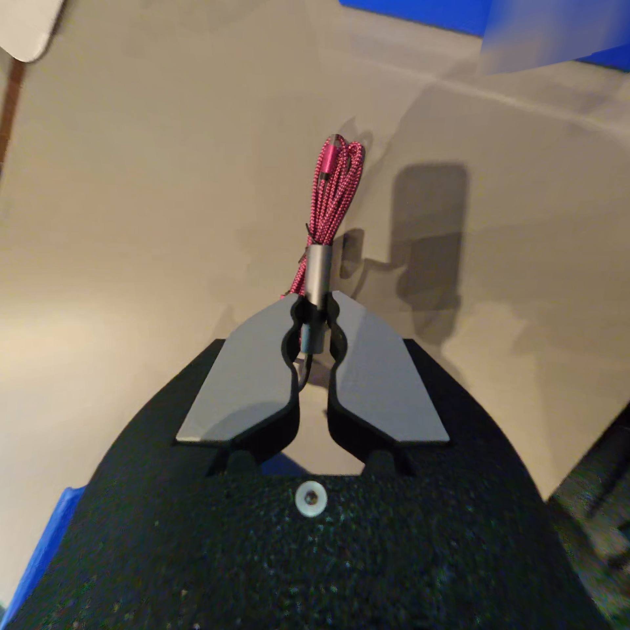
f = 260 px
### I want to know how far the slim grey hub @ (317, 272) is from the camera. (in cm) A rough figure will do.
Looks like 12 cm.

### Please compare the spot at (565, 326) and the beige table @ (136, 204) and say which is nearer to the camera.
The closer one is the spot at (565, 326).

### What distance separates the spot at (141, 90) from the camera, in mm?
234 mm.

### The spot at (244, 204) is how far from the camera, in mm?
223 mm, roughly.

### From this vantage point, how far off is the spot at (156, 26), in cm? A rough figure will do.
It's roughly 22 cm from the lens.

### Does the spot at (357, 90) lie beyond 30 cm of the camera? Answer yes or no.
No.

